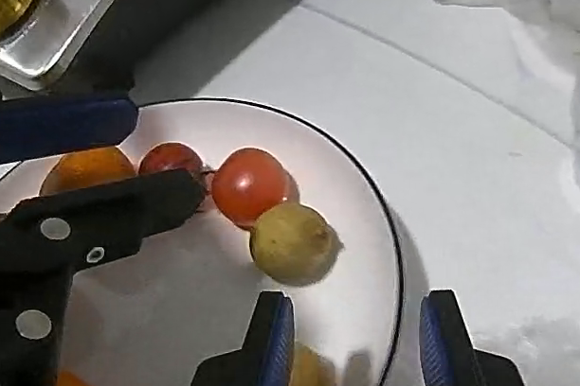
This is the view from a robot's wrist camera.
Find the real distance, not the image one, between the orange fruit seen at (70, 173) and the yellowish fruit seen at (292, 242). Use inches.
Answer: 3.4in
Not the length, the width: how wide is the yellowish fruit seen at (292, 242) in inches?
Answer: 1.1in
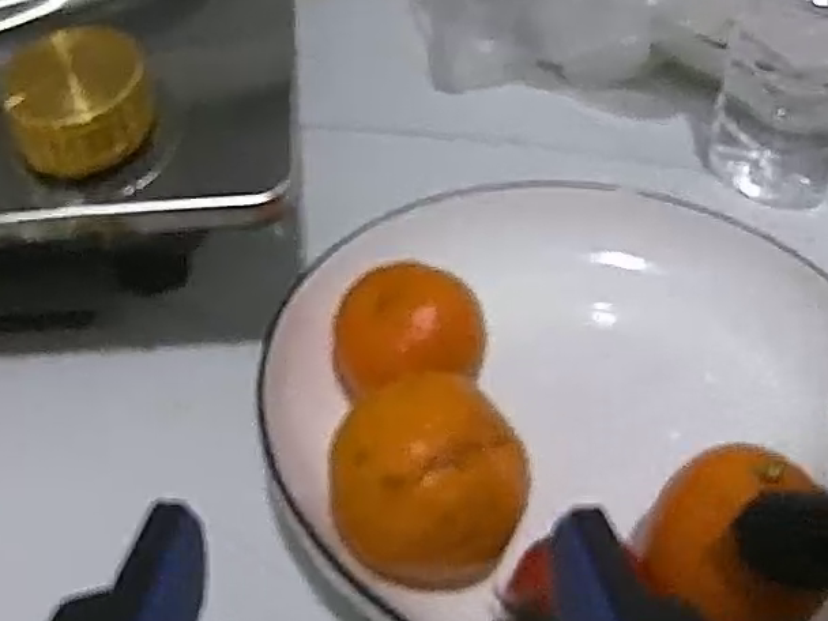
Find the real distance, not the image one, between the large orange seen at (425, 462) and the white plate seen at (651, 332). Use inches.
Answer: 4.6in
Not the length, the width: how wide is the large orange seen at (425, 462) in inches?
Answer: 1.6in
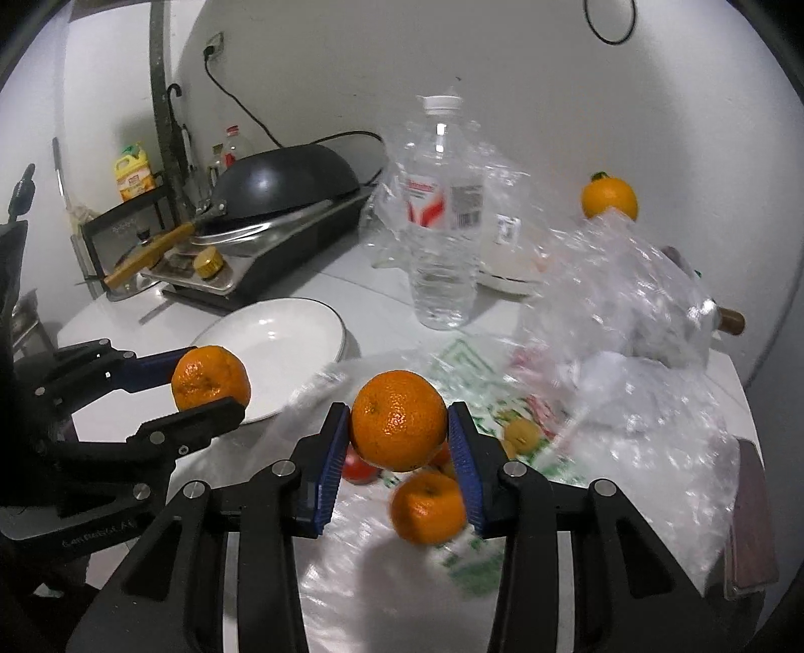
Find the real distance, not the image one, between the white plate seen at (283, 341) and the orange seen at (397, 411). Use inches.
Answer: 9.4in
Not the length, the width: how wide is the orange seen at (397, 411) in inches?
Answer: 1.4in
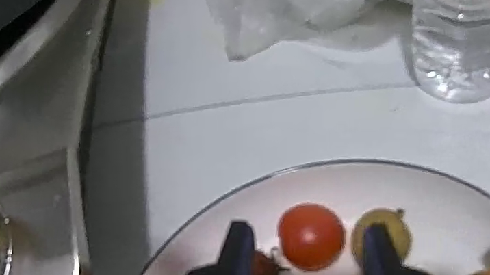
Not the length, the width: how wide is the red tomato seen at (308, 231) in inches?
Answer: 1.0in
